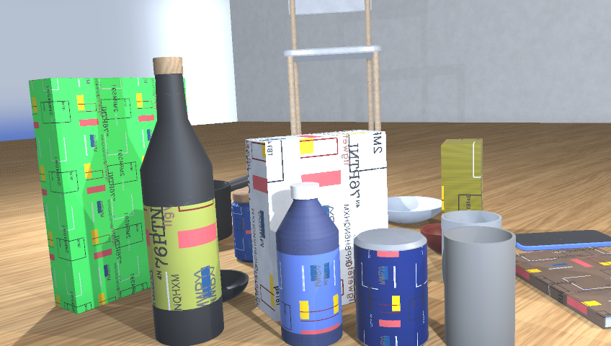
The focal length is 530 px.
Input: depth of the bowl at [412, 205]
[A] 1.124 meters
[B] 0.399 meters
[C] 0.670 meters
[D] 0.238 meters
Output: [A]
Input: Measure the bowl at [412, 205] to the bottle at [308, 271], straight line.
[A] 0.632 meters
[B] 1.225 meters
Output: [A]
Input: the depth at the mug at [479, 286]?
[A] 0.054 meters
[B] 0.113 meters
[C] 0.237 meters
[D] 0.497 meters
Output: [D]
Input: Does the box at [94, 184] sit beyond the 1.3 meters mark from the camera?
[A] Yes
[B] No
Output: [B]
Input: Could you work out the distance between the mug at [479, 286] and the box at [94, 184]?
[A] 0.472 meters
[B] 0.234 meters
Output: [A]
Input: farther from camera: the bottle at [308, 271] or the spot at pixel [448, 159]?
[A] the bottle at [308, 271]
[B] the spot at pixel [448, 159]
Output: [B]
